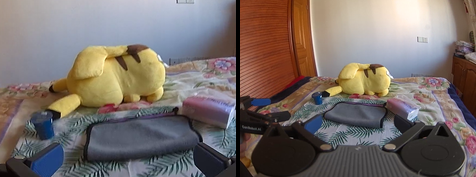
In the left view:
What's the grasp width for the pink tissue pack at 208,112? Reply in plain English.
Best guess: 0.075 m.
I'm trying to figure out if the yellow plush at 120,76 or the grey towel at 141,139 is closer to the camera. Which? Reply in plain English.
It looks like the grey towel is nearer.
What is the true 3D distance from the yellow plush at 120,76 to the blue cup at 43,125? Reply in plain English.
About 0.338 m.
